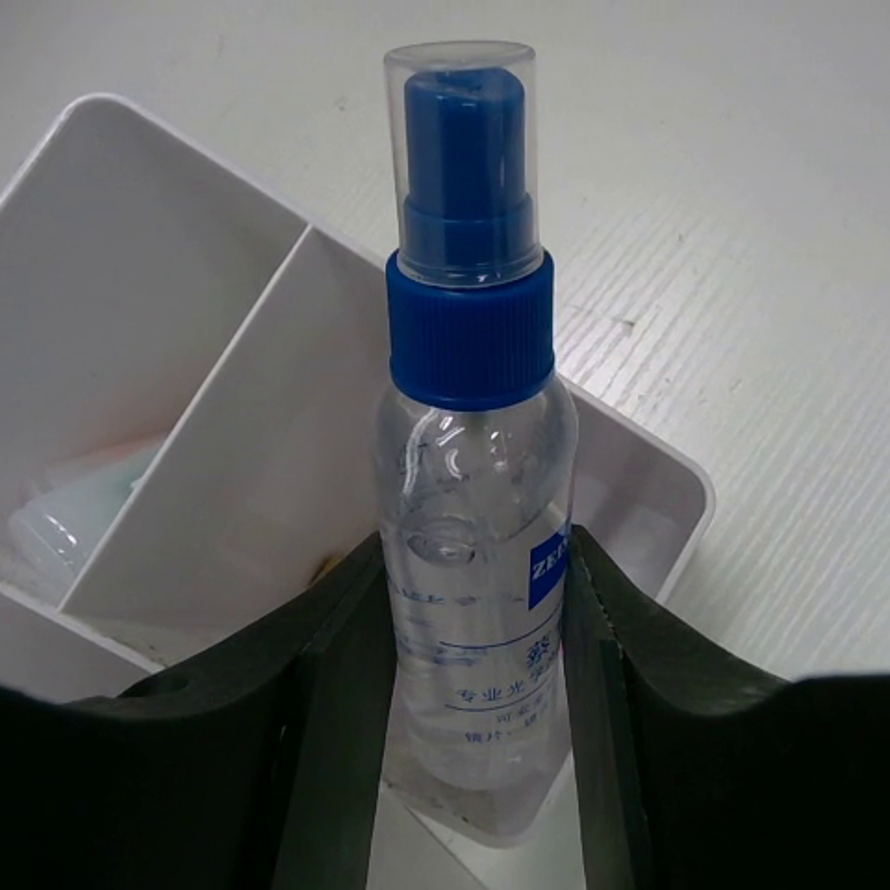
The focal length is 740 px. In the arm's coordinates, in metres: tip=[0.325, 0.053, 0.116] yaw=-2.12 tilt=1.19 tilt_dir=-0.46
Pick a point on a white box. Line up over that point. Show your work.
White box: pixel (136, 295)
Going straight down, the gripper lands at: (482, 545)
Offset right in the picture: about -0.080 m
Offset up in the picture: about 0.060 m
Picture right, in the arm's axes = (cos(yaw), sin(yaw)) = (cos(-2.12), sin(-2.12)) = (-0.522, -0.853)
Picture up, in the arm's axes = (-sin(yaw), cos(yaw)) = (0.853, -0.522)
Move = offset right * picture right + offset up * picture up = -0.080 * (-0.522, -0.853) + 0.060 * (0.853, -0.522) = (0.093, 0.037) m
New position = tip + move = (0.325, 0.053) + (0.093, 0.037) = (0.418, 0.090) m
Distance to move = sqrt(0.093^2 + 0.037^2) = 0.100 m
Already lined up (within 0.02 m)? 0.100 >= 0.02, so no
